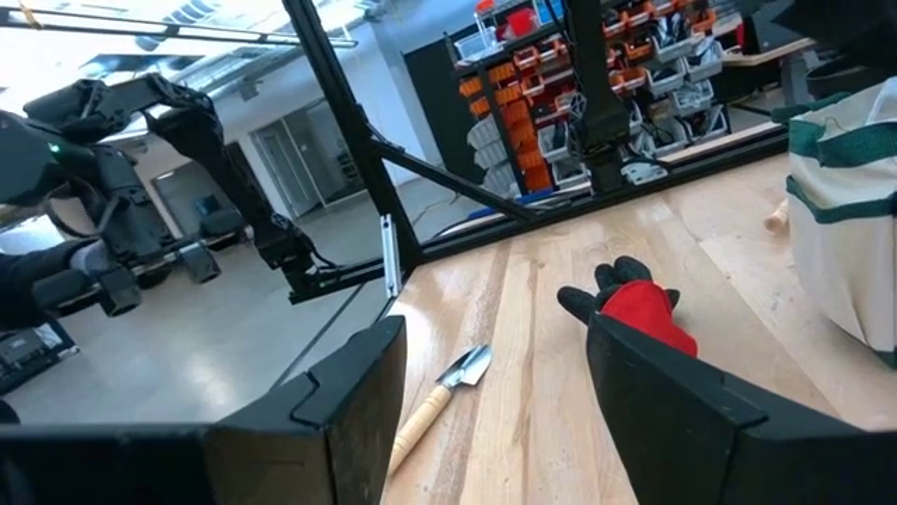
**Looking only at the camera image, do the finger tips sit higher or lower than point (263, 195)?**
The finger tips are lower in the camera image.

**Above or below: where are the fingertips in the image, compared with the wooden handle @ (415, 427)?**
In the image, the fingertips are above the wooden handle @ (415, 427).

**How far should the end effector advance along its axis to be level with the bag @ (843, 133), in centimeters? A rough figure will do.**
17 cm from the fingertips.

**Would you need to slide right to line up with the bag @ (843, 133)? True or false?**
True

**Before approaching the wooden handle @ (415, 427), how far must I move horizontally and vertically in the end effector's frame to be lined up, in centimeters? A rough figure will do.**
It's 4 cm to the left and 22 cm down in the gripper's frame.

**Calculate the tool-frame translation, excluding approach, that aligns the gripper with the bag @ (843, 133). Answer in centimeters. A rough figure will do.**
The sideways and vertical offset from the gripper's axis to the bag @ (843, 133) is 21 cm to the right and 3 cm up.

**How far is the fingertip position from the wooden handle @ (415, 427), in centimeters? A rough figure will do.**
Distance is 31 cm.

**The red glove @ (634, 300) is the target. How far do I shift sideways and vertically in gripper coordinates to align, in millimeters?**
To line the gripper up with the red glove @ (634, 300) in its own frame, it should move 122 mm to the right and 91 mm down.

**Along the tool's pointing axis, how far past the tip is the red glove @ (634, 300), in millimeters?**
200 mm ahead.

